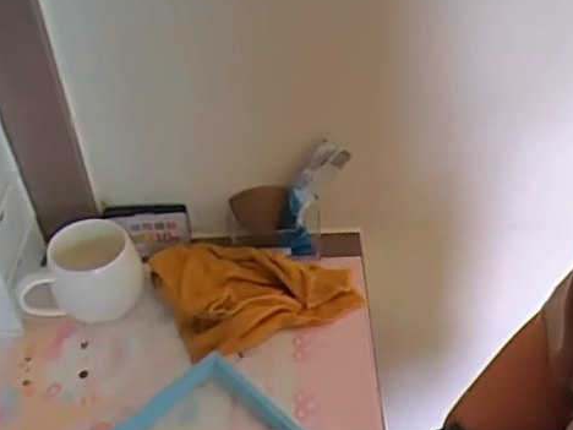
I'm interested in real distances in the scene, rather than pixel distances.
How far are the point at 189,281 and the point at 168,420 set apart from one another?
0.494ft

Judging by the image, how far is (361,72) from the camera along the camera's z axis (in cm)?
81.9

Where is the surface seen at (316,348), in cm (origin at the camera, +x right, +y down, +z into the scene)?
(3.3, 14.1, 75.5)

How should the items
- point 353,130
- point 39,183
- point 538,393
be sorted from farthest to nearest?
1. point 353,130
2. point 39,183
3. point 538,393

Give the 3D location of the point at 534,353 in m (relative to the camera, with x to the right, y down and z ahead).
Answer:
(0.148, 0.083, 0.412)

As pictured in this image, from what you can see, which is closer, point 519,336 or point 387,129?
point 519,336

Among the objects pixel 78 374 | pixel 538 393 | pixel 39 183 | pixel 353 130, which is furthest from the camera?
pixel 353 130

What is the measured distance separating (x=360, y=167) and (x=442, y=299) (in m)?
0.278

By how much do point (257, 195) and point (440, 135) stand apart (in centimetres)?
23.0

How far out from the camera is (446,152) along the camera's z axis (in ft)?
2.863

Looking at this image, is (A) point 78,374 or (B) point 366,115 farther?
(B) point 366,115

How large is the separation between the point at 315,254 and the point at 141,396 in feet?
0.832

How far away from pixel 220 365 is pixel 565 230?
555mm

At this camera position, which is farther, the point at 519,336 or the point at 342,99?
the point at 342,99

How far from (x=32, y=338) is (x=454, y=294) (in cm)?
55.0

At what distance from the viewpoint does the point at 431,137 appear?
0.849 meters

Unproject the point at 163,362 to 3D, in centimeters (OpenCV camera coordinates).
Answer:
(-12.6, 15.3, 76.7)

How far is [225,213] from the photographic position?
88.6 cm

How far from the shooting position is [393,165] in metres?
0.856

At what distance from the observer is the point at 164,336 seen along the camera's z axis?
0.785 metres

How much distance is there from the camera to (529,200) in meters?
0.965

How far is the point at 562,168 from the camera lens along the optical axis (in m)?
0.942

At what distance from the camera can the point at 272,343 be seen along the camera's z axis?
2.481 feet
